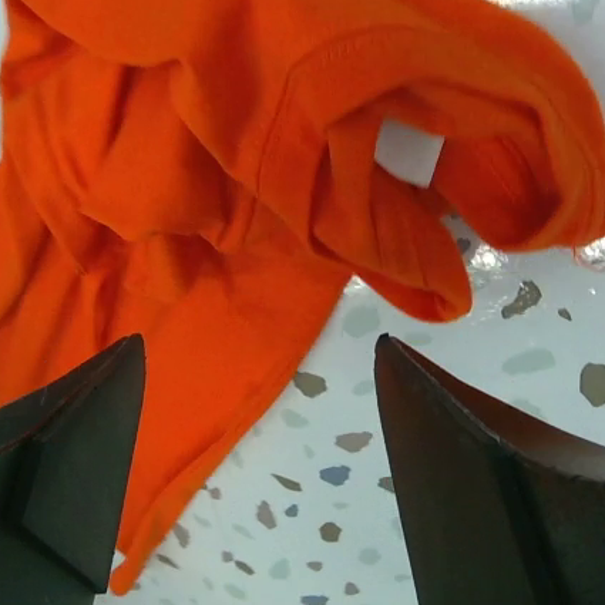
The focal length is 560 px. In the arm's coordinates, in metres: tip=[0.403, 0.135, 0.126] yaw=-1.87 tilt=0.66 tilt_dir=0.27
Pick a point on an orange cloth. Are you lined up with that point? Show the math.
Orange cloth: pixel (187, 192)
Spot straight below the gripper: (335, 267)
Gap right in the picture ≈ -0.051 m
Gap up in the picture ≈ 0.029 m
Picture right, in the arm's axes = (cos(yaw), sin(yaw)) = (cos(-1.87), sin(-1.87)) = (-0.295, -0.956)
Picture up, in the arm's axes = (-sin(yaw), cos(yaw)) = (0.956, -0.295)
Move = gap right × picture right + gap up × picture up = -0.051 × (-0.295, -0.956) + 0.029 × (0.956, -0.295) = (0.043, 0.040) m
New position = tip + move = (0.403, 0.135) + (0.043, 0.040) = (0.446, 0.175) m
Length of the move = √(0.043² + 0.040²) = 0.059 m
Lined up (within 0.02 m)? 0.059 ≥ 0.02, so no
